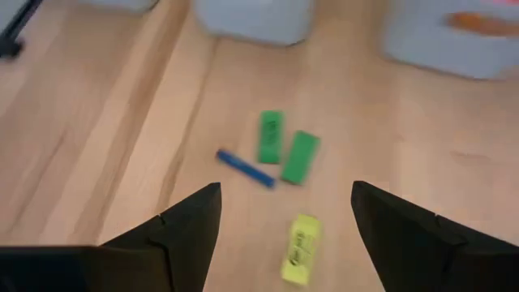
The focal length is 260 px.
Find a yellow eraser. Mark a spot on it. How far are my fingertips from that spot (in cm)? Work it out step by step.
Where the fingertips would meet: pixel (286, 192), depth ~ 10.9 cm
Yellow eraser: pixel (296, 268), depth ~ 19.1 cm
Forward = object depth - fingertip depth = 19.1 - 10.9 = 8.2 cm
Right of the fingertips ~ 1.6 cm
Down from the fingertips ~ 7.0 cm
Total distance = sqrt(forward**2 + right**2 + down**2) = sqrt(8.2**2 + 1.6**2 + 7.0**2) = 10.9 cm
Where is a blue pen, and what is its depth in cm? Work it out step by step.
Location: (224, 155)
Edge pixels: (217, 152), (273, 183)
Size in pixels = sqrt((273 - 217)**2 + (183 - 152)**2) = 64 px
Physical size ~ 5.5 cm
Distance from the camera = focal length * physical size / size in pixels = 260 * 5.5 / 64 = 22.3 cm
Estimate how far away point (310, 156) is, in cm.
22.4
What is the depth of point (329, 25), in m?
0.29
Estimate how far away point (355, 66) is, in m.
0.27
